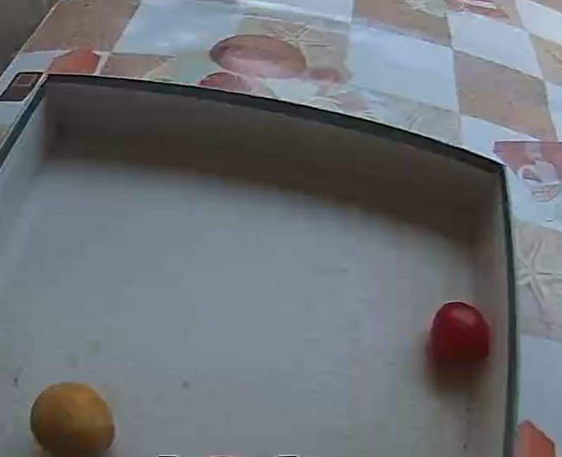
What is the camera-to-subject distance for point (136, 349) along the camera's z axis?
0.186 meters

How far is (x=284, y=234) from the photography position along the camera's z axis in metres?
0.222

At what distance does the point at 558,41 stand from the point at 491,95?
4.94 inches

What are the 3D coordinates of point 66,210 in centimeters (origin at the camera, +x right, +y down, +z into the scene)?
(-9.3, -1.1, 21.9)

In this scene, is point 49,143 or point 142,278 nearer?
point 142,278

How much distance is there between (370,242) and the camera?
22.5cm

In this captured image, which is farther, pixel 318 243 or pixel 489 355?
pixel 318 243

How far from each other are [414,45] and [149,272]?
0.729ft

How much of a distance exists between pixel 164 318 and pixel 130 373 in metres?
0.025

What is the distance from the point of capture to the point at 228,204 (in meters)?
0.227

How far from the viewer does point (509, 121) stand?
288 mm

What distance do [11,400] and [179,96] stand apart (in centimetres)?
14.5

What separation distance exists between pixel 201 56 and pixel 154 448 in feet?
0.697

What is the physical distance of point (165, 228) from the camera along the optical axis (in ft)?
0.713

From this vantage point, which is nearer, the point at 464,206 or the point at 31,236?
the point at 31,236

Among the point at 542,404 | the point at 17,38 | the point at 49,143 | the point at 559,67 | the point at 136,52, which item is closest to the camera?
the point at 542,404

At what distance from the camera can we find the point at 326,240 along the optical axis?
223 millimetres

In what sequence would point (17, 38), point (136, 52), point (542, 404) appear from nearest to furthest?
point (542, 404)
point (136, 52)
point (17, 38)

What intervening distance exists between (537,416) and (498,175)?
0.105m

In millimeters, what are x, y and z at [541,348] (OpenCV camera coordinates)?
(118, 48, 211)

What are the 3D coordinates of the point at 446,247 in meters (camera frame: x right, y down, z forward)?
(0.074, 0.007, 0.229)

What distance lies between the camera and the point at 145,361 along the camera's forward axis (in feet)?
0.602

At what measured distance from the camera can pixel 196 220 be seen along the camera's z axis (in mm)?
221
